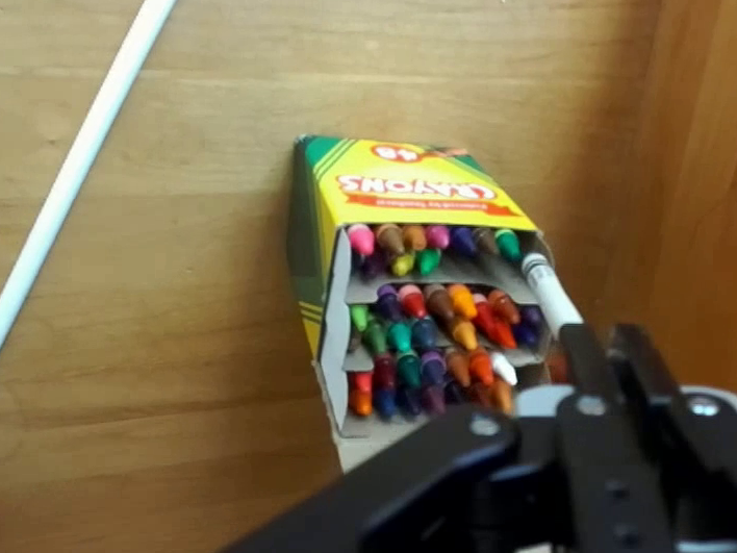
What depth would a depth sensor at the camera report for the point at (42, 17)?
(A) 28 centimeters
(B) 49 centimeters
(A) 28 centimeters
What depth would a depth sensor at the camera report for the point at (123, 329)?
(A) 72 centimeters
(B) 34 centimeters
(B) 34 centimeters
What depth would a depth sensor at the camera report for the point at (630, 104)?
(A) 143 centimeters
(B) 70 centimeters
(C) 35 centimeters
(D) 290 centimeters
(C) 35 centimeters
